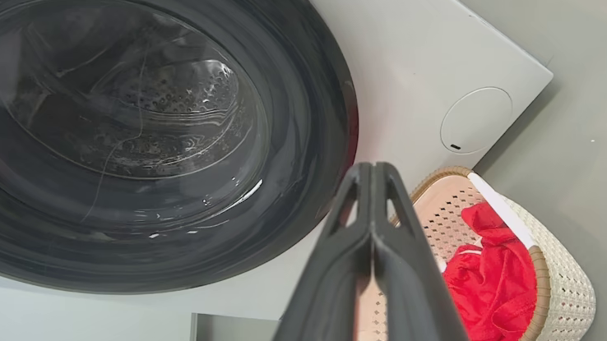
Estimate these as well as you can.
Point to the laundry basket.

column 567, row 301

Quick one: depth of the surface at column 113, row 144 in meters?

About 0.550 metres

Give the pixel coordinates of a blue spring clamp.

Can't see any blue spring clamp

